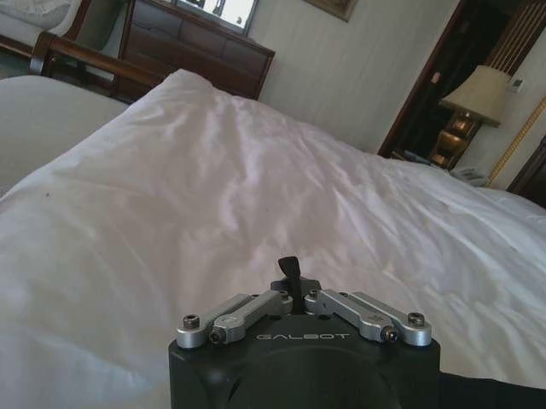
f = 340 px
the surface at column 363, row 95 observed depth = 352 cm
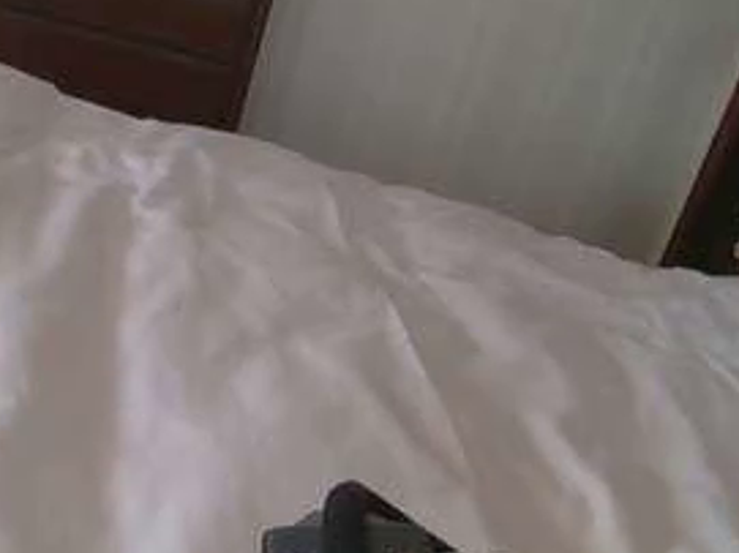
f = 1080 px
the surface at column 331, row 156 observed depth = 335 cm
